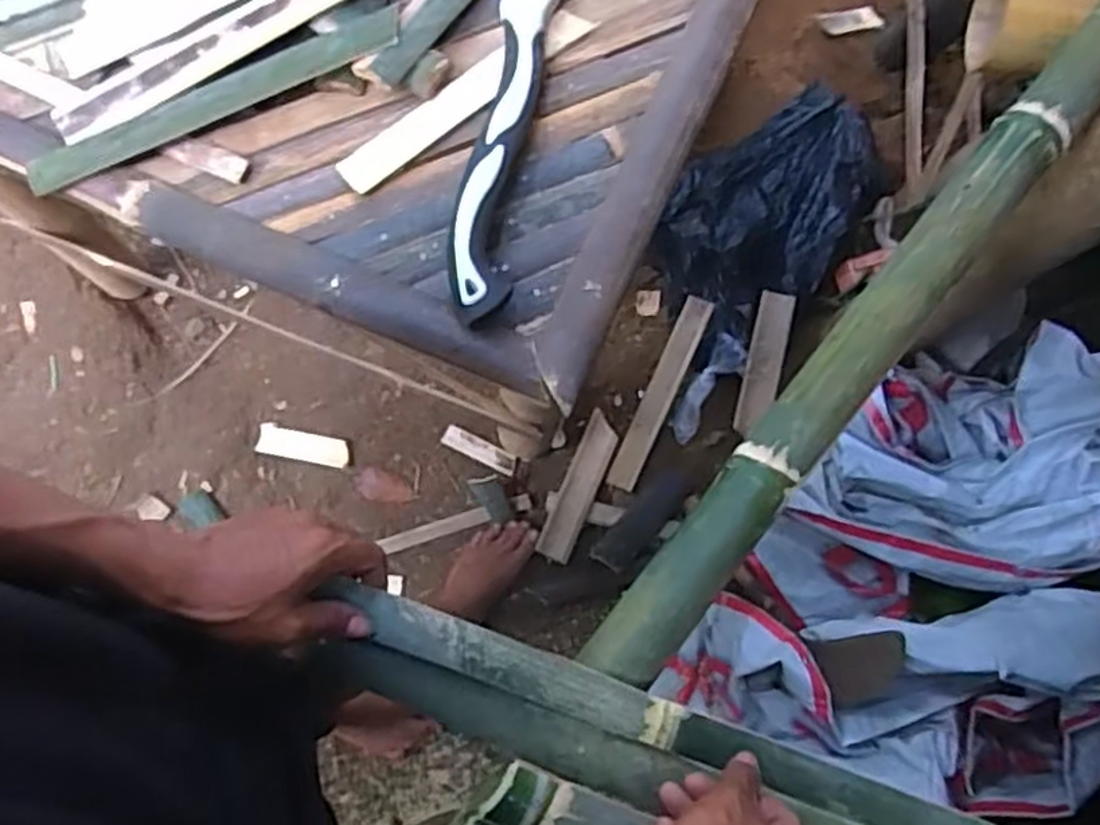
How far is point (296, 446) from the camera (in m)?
1.326
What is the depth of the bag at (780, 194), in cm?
132.5
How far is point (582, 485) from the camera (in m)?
1.311
